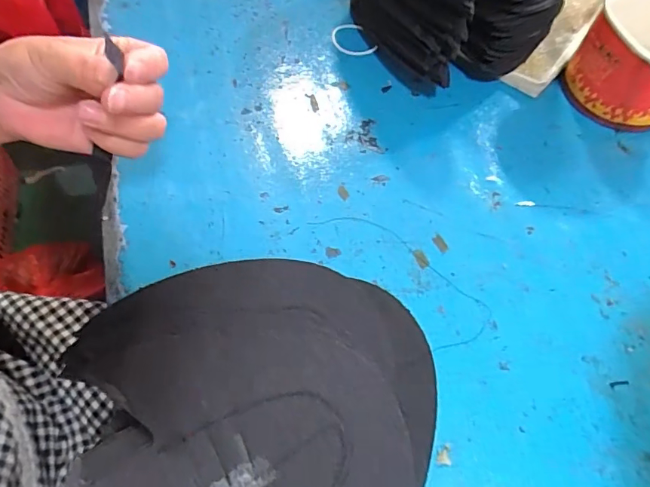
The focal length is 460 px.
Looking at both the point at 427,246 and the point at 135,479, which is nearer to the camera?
the point at 135,479

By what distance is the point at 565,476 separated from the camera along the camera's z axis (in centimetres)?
30.2

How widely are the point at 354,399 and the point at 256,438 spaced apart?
58 mm

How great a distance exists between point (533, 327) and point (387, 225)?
0.12 metres

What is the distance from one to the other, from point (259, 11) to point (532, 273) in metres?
0.35

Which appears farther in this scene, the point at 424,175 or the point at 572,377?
the point at 424,175

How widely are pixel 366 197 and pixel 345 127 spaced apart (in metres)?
0.07

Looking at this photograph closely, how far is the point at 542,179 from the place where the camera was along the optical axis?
1.307 feet

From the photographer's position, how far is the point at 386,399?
276 millimetres

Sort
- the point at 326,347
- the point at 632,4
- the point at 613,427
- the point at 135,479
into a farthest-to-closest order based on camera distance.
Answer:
the point at 632,4, the point at 613,427, the point at 326,347, the point at 135,479

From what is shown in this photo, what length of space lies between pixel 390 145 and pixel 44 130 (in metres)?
0.27

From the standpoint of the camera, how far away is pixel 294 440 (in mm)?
258

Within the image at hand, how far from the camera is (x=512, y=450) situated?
30.5cm

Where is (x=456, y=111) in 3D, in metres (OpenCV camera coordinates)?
(0.117, -0.120, 0.421)

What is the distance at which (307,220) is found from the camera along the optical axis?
357 millimetres

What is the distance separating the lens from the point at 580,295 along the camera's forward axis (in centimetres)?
35.7

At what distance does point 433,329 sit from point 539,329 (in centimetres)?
7.4

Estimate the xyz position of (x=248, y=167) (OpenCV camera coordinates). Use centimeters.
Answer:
(-6.4, -6.3, 37.3)

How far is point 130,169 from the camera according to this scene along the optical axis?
0.35 meters

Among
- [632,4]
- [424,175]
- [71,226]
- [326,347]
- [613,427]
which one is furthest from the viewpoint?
[71,226]

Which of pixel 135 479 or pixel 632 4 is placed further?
pixel 632 4

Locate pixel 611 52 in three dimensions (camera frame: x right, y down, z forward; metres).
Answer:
(0.231, -0.157, 0.389)

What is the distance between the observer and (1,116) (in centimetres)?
24.9
